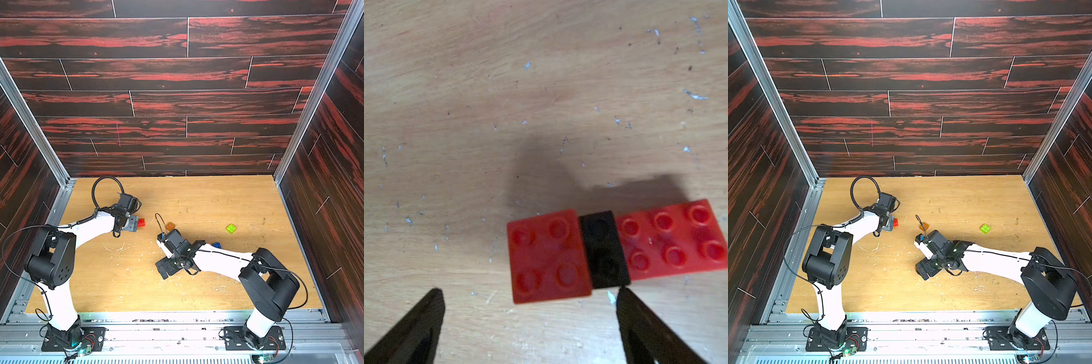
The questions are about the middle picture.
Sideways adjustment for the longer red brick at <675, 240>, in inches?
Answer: right: 3.0
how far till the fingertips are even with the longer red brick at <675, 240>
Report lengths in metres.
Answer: 0.020
